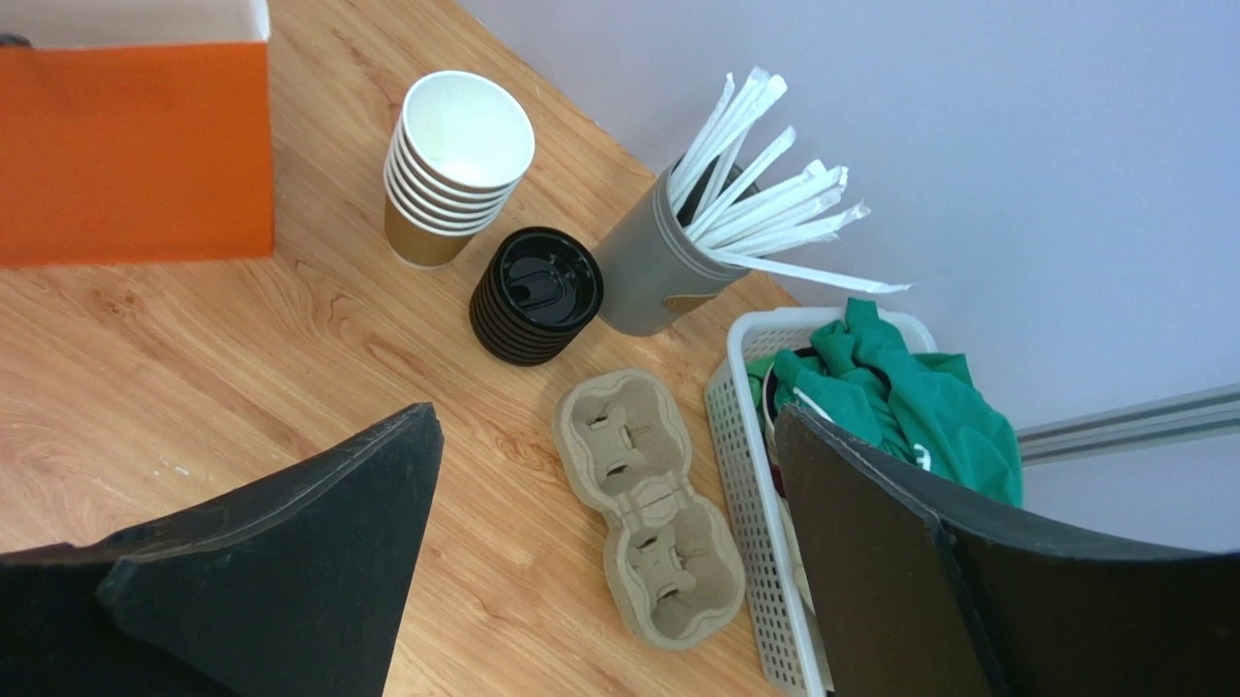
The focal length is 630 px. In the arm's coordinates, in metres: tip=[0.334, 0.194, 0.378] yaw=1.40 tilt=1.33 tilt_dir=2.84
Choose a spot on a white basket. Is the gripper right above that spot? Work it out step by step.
White basket: pixel (772, 330)
Where the gripper would land: (388, 553)
Gap right in the image ≈ 0.287 m
Gap up in the image ≈ 0.191 m
Image right, in the arm's axes = (cos(yaw), sin(yaw)) = (cos(1.40), sin(1.40)) = (0.170, 0.985)
Image up, in the arm's axes = (-sin(yaw), cos(yaw)) = (-0.985, 0.170)
Move = gap right · image right + gap up · image up = 0.287 · (0.170, 0.985) + 0.191 · (-0.985, 0.170) = (-0.139, 0.315) m
Target = tip + move = (0.334, 0.194) + (-0.139, 0.315) = (0.195, 0.509) m
Distance to move = √((-0.139)² + 0.315²) = 0.344 m
Lined up (within 0.02 m)? 0.344 ≥ 0.02, so no
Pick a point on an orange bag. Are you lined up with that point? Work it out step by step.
Orange bag: pixel (170, 170)
Where the gripper would land: (388, 553)
Gap right in the image ≈ -0.169 m
Gap up in the image ≈ 0.201 m
Image right, in the arm's axes = (cos(yaw), sin(yaw)) = (cos(1.40), sin(1.40)) = (0.170, 0.985)
Image up, in the arm's axes = (-sin(yaw), cos(yaw)) = (-0.985, 0.170)
Move = gap right · image right + gap up · image up = -0.169 · (0.170, 0.985) + 0.201 · (-0.985, 0.170) = (-0.227, -0.132) m
Target = tip + move = (0.334, 0.194) + (-0.227, -0.132) = (0.107, 0.062) m
Distance to move = √((-0.227)² + (-0.132)²) = 0.263 m
Lined up (within 0.02 m)? 0.263 ≥ 0.02, so no
